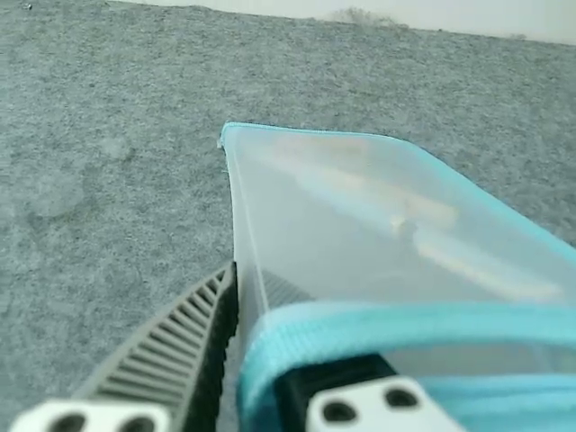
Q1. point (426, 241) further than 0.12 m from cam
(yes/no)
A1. Yes

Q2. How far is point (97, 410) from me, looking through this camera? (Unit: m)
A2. Roughly 0.070 m from the viewpoint.

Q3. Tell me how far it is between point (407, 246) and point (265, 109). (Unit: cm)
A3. About 13.4 cm apart.

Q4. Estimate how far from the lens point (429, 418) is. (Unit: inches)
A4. Somewhere near 2.7 in.

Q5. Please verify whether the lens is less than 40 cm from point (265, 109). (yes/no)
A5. Yes

